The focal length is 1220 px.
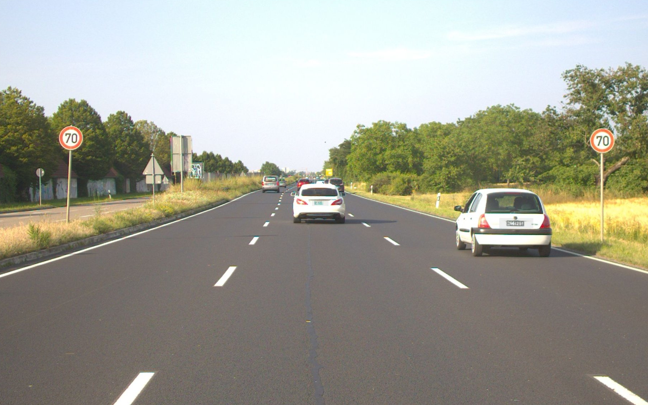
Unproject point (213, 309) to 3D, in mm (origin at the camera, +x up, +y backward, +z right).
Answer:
(-1255, -14492, -1311)

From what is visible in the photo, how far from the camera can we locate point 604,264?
23.0m

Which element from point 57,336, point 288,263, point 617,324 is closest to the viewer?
point 57,336

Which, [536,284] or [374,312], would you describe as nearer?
[374,312]

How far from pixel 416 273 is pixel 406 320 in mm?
6641

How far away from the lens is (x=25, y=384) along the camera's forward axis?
9.33 m

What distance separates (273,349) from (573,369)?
8.75ft

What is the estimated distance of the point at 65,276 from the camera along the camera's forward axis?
63.0ft

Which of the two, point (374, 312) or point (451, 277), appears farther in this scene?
point (451, 277)

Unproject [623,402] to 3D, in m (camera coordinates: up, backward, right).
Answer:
(-1.38, -8.52, 2.08)

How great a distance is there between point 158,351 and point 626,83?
2597 inches

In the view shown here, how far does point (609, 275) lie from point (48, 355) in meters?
11.7

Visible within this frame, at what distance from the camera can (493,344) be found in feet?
38.2

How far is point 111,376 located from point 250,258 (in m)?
14.2

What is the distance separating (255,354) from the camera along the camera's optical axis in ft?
35.5

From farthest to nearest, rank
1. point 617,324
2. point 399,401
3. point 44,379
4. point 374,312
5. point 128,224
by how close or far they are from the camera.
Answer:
point 128,224
point 374,312
point 617,324
point 44,379
point 399,401

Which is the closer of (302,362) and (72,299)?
(302,362)

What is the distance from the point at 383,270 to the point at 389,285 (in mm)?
2965

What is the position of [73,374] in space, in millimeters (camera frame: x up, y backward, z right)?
(-1341, -9624, -1968)

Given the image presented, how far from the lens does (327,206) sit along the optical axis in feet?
140

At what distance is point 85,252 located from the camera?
83.4 feet

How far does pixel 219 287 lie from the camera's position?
17460 millimetres

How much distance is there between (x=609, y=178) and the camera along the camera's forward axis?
7556 centimetres
